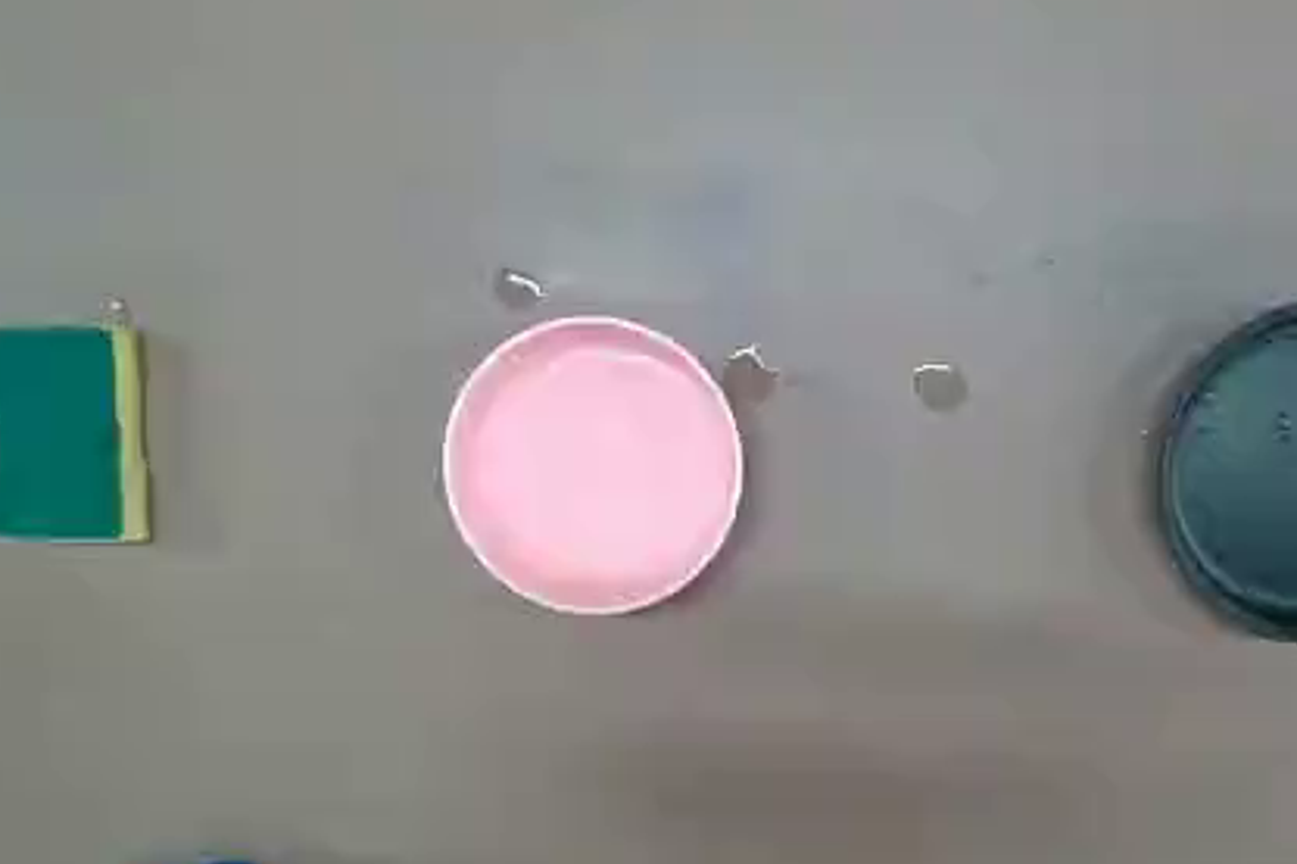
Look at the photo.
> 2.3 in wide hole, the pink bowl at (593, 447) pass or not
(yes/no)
No.
